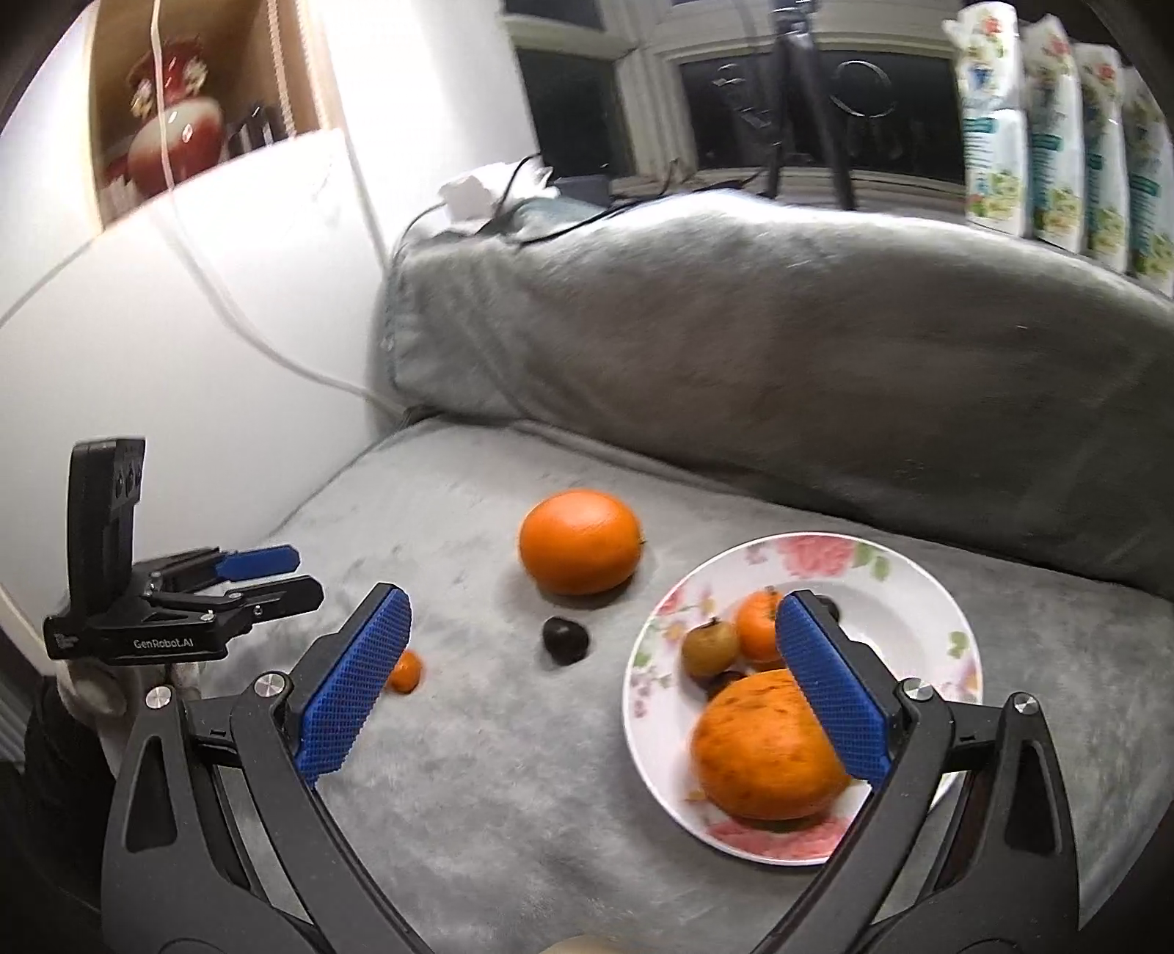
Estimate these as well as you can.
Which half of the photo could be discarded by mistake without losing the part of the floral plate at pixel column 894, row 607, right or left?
left
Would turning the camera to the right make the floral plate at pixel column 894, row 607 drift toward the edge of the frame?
no
